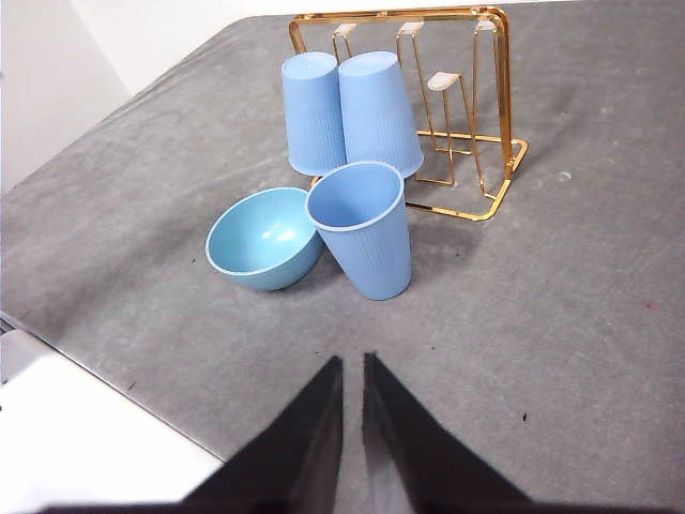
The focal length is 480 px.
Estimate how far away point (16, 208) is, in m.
0.771
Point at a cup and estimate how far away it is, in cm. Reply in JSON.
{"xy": [355, 203], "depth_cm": 42.7}
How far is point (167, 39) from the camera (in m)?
1.315
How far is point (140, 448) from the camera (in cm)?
41.1
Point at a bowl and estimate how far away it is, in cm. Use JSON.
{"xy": [264, 243], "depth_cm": 52.1}
